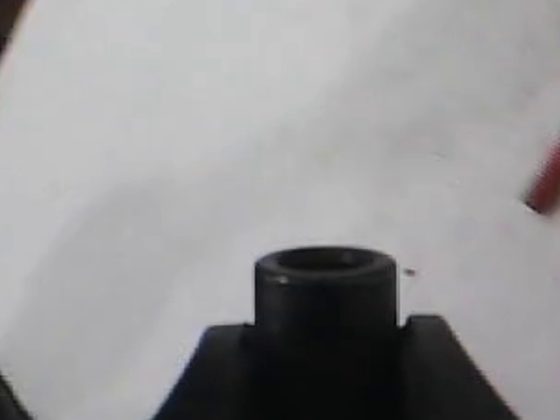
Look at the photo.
Pixel (188, 184) appears at a camera distance of 0.350 m.
Looking at pixel (534, 21) and pixel (116, 383), the camera sits closer to pixel (534, 21).
The picture puts pixel (95, 370) at a depth of 0.359 m.
Pixel (116, 383) and pixel (276, 281) sit about 0.262 m from each other.
Pixel (371, 142) appears at a camera distance of 0.301 m.
Of pixel (430, 149) and pixel (276, 281), the shallower in depth is pixel (276, 281).
